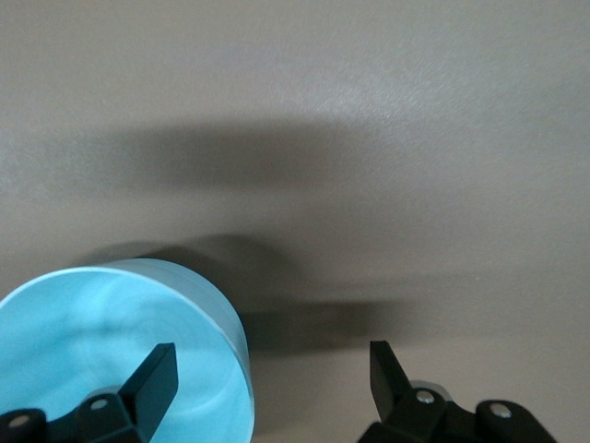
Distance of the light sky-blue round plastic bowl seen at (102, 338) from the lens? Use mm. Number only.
190
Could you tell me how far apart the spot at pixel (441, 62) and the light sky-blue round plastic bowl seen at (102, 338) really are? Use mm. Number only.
216
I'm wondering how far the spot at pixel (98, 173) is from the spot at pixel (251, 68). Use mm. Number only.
89
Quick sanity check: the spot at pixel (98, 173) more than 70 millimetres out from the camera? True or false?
true
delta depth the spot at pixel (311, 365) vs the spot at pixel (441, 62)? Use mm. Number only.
37
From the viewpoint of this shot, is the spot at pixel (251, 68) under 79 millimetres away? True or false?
false
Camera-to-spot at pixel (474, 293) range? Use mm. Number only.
176
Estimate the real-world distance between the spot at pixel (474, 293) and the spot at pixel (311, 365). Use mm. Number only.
91
